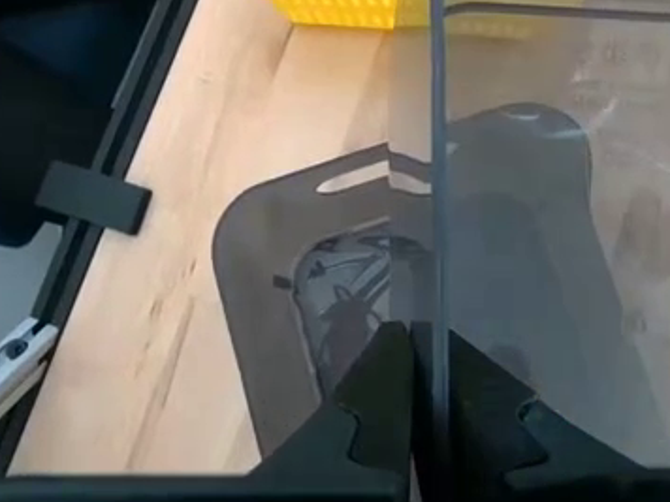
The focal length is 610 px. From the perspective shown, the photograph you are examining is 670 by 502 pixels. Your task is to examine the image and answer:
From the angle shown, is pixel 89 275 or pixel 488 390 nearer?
pixel 488 390

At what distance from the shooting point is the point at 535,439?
64 millimetres

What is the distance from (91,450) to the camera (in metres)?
0.30

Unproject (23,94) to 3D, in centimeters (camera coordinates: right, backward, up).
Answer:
(-30.0, -59.4, 15.1)

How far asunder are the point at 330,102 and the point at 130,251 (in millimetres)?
126

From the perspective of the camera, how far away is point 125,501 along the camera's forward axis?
35mm

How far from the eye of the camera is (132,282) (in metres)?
0.31

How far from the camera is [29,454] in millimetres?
307

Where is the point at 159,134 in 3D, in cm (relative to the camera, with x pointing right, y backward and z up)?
(-9.1, -31.9, 6.1)

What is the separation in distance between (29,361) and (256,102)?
0.17 meters

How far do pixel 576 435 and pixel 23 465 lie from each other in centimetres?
31.3

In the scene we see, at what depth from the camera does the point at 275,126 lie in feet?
1.02

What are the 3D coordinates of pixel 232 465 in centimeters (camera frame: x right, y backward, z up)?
(-4.8, -29.1, -10.1)

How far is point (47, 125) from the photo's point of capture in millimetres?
590

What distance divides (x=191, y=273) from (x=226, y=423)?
0.07 metres

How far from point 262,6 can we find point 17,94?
0.38 metres

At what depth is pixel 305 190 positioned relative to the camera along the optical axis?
0.981 feet

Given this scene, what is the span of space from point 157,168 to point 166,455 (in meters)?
0.14

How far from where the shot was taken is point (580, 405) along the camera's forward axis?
0.719 feet

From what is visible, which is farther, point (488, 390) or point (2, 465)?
point (2, 465)
